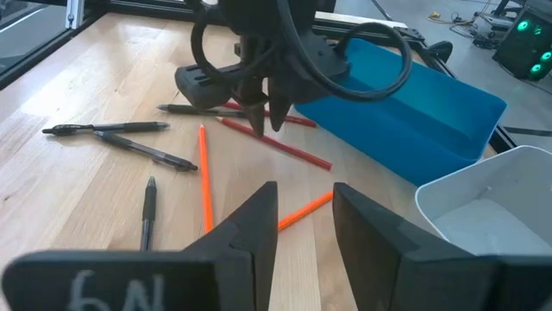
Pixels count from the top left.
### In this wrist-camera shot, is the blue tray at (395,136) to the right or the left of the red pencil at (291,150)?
right

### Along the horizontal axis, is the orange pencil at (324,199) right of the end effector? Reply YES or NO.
YES

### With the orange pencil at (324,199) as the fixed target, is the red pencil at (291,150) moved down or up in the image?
down

